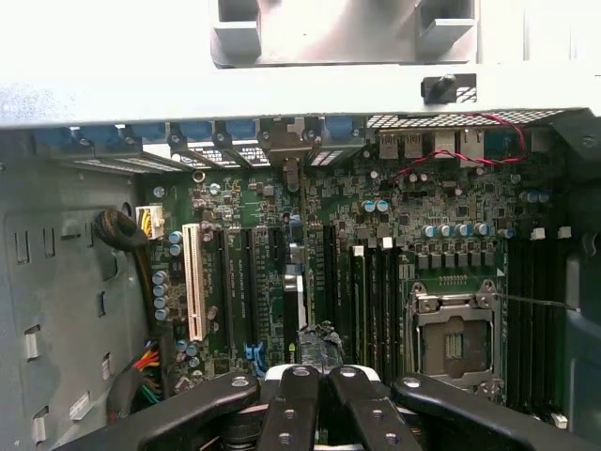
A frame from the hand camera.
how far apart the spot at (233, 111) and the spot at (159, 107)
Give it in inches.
The segment joining the spot at (233, 111) and the spot at (159, 107) has a length of 1.0 in.

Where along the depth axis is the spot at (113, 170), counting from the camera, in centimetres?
In this image, the depth of the spot at (113, 170) is roughly 23.1 cm.

